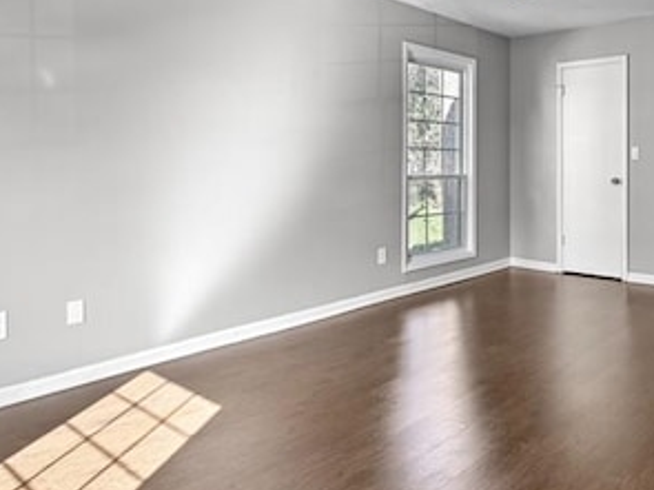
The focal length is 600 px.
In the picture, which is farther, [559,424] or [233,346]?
[233,346]

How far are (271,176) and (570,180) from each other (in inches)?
124

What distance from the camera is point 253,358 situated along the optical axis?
3.82m

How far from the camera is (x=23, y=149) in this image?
10.7 feet

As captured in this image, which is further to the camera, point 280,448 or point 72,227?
point 72,227

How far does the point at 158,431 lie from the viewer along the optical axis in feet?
9.62

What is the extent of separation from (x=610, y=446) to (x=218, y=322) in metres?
2.50

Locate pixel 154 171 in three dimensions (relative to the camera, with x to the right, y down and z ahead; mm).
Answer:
(-946, -444, 3706)

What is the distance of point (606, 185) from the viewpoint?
5.41 meters

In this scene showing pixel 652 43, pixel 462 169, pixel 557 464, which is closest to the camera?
pixel 557 464

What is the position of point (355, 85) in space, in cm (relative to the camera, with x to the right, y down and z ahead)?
(24, -125, 464)

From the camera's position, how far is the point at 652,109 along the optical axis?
16.2 feet

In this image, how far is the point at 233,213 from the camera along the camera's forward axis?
161 inches

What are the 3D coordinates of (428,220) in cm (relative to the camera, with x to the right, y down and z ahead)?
(96, -23, 553)

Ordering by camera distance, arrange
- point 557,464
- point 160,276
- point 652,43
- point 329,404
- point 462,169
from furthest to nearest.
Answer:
point 462,169 > point 652,43 > point 160,276 > point 329,404 > point 557,464

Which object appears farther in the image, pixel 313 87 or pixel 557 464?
pixel 313 87

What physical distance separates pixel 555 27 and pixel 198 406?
4613 millimetres

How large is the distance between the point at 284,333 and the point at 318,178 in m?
1.10

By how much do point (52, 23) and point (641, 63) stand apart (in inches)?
180

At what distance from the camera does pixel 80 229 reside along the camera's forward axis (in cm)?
349

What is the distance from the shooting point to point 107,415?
316cm

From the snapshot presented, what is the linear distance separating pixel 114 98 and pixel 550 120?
13.5 ft

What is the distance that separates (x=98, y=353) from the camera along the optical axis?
364 centimetres
